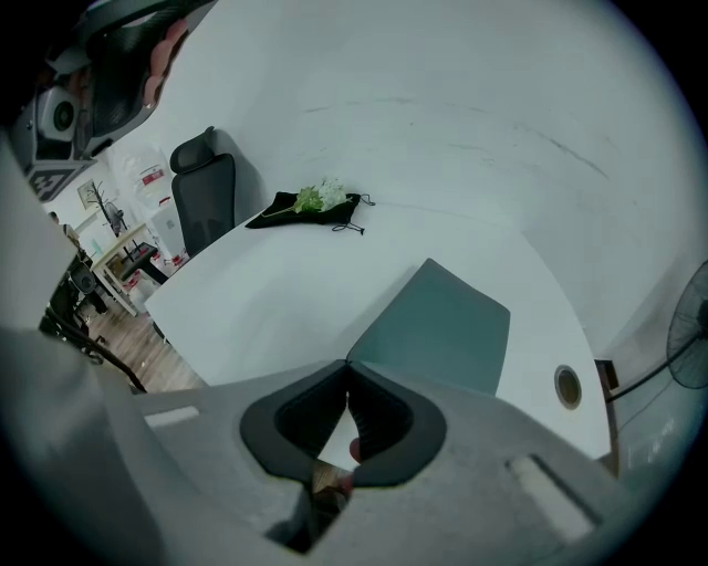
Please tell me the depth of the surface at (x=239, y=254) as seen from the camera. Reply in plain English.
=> Seen from the camera, the surface at (x=239, y=254) lies at a depth of 34.5 cm.
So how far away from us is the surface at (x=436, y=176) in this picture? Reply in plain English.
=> From the viewpoint of this photo, the surface at (x=436, y=176) is 41.1 cm away.
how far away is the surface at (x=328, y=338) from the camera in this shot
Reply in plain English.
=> In camera coordinates, the surface at (x=328, y=338) has a depth of 19.6 cm.
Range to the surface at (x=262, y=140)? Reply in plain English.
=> The range from the camera to the surface at (x=262, y=140) is 48.4 cm.
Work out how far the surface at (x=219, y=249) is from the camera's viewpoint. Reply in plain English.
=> From where the picture was taken, the surface at (x=219, y=249) is about 37.5 cm away.
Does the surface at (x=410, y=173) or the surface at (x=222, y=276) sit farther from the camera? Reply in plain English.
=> Ranking the surface at (x=410, y=173) and the surface at (x=222, y=276) by depth, the farther comes out as the surface at (x=410, y=173).
